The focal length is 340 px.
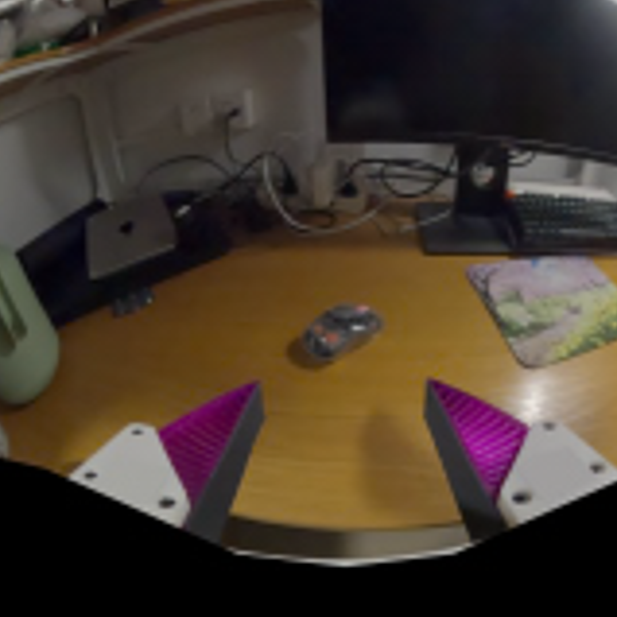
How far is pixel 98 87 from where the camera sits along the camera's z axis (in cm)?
61.4

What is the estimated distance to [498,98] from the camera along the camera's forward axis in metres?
0.364

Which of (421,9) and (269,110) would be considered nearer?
(421,9)

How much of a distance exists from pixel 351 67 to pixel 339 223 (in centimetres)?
30.6

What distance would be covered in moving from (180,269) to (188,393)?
259 millimetres

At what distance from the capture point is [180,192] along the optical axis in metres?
0.788

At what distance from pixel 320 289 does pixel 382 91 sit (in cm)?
30.2

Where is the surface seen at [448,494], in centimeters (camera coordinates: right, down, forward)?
(11.5, 17.0, 24.8)

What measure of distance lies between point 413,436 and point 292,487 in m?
0.122

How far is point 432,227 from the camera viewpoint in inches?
22.59

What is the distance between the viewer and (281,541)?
899 mm

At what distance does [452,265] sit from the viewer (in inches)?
19.70

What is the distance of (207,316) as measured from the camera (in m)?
0.469

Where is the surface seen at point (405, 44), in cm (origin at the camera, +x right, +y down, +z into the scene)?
(12.5, -35.7, 34.6)

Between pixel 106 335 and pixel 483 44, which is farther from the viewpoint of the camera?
pixel 106 335

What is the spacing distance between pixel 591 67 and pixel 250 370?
26.70 inches

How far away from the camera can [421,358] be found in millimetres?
373

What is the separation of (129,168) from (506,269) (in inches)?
37.09

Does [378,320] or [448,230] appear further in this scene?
[448,230]

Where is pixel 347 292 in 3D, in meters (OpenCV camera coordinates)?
(0.055, -0.022, 0.479)

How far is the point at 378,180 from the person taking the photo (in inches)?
27.26

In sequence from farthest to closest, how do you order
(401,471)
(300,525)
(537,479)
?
(401,471), (300,525), (537,479)

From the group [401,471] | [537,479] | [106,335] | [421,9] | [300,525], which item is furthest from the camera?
[106,335]
